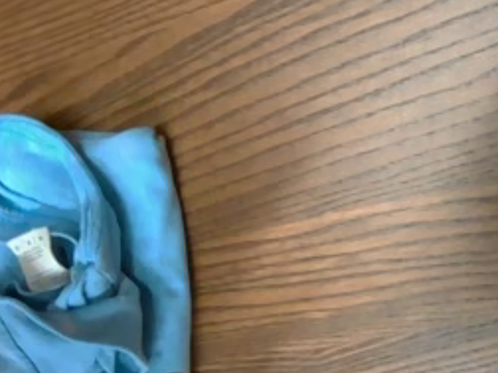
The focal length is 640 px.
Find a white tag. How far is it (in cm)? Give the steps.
Pixel: (46, 275)
Endpoints: (26, 234), (52, 289)
Apparent size = √((52 − 26)² + (289 − 234)²) = 61 px
Real size ≈ 3.2 cm
Distance = focal length × real size / apparent size = 640 × 3.2 / 61 = 33.6 cm
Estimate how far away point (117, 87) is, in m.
0.357
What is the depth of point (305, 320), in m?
0.353
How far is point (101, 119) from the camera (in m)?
0.363
